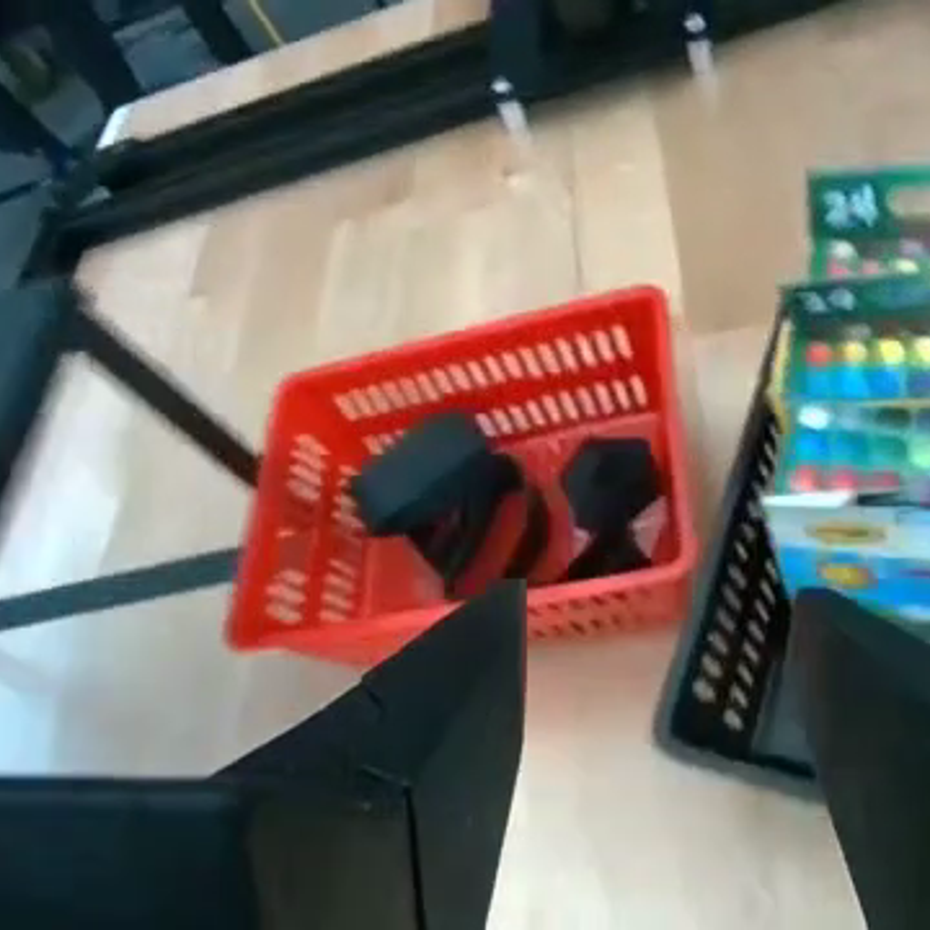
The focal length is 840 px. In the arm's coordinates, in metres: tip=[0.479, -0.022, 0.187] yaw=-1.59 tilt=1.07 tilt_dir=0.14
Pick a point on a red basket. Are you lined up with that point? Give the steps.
Red basket: pixel (474, 505)
Spot straight below the gripper: (781, 911)
Gap right in the picture ≈ -0.086 m
Gap up in the picture ≈ 0.129 m
Picture right, in the arm's axes = (cos(yaw), sin(yaw)) = (cos(-1.59), sin(-1.59)) = (-0.019, -1.000)
Picture up, in the arm's axes = (-sin(yaw), cos(yaw)) = (1.000, -0.019)
Move = gap right × picture right + gap up × picture up = -0.086 × (-0.019, -1.000) + 0.129 × (1.000, -0.019) = (0.131, 0.084) m
Target = tip + move = (0.479, -0.022) + (0.131, 0.084) = (0.610, 0.062) m
Length of the move = √(0.131² + 0.084²) = 0.156 m
Lined up (within 0.02 m)? 0.156 ≥ 0.02, so no
